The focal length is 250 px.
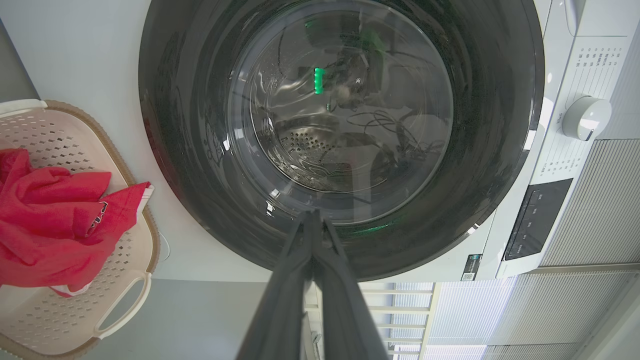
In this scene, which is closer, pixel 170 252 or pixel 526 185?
pixel 526 185

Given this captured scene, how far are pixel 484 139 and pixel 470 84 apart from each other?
6.5 cm

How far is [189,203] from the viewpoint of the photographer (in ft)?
1.076

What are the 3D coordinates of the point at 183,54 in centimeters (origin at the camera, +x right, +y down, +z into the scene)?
(-13.9, -12.3, 24.7)

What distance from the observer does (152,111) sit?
0.284m

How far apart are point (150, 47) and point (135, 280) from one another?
1.028 feet

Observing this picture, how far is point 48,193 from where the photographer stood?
0.241 metres

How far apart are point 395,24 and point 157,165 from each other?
360mm

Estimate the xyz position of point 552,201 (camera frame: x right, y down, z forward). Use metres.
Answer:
(0.327, 0.038, 0.329)

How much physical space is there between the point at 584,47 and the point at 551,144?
0.367 ft

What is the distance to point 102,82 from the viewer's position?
0.299m

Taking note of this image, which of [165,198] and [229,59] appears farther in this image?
[165,198]

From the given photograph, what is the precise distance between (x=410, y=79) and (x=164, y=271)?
534 millimetres

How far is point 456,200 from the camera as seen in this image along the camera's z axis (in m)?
0.311

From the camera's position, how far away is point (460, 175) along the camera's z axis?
11.92 inches

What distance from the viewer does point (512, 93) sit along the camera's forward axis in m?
0.247

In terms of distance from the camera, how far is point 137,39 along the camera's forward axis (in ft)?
0.898

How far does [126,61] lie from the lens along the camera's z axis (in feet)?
0.937

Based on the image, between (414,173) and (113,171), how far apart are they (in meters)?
0.399

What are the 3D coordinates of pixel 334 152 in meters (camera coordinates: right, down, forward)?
(0.023, -0.030, 0.341)

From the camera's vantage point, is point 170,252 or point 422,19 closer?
point 422,19
